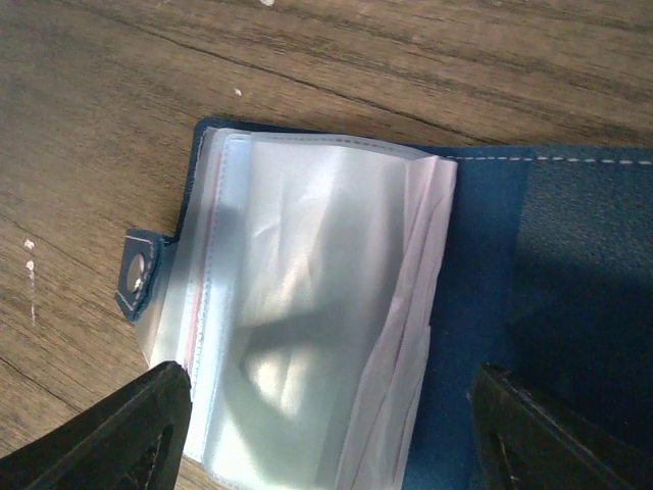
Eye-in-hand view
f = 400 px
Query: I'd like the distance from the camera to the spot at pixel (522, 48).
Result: 0.106 m
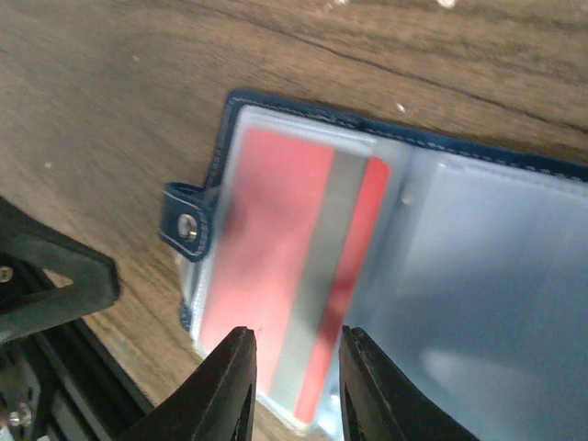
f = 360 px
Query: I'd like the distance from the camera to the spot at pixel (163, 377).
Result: 0.174 m
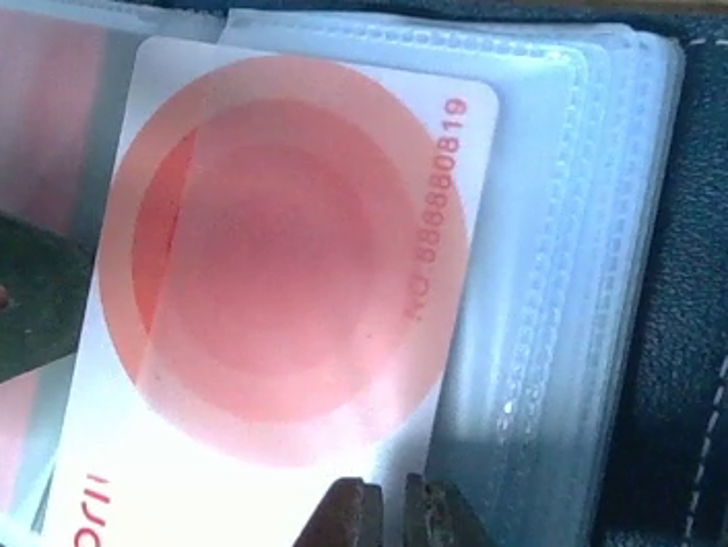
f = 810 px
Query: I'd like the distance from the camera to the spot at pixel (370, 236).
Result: 0.096 m
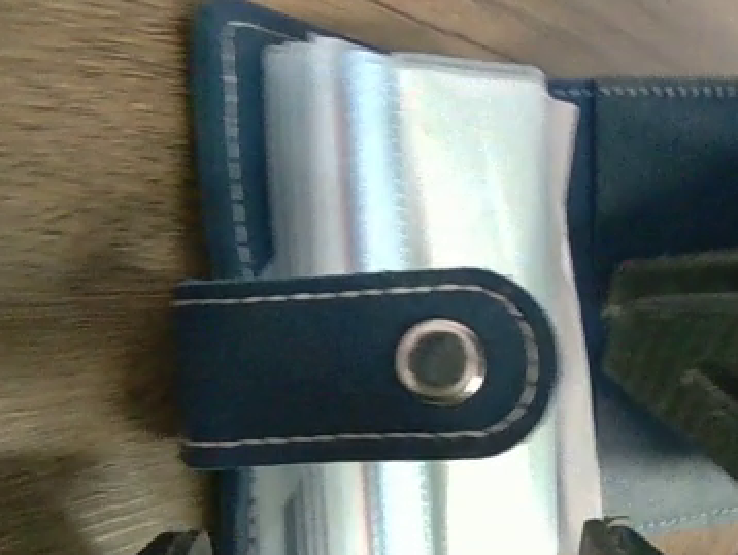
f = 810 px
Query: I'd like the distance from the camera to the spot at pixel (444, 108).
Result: 0.127 m
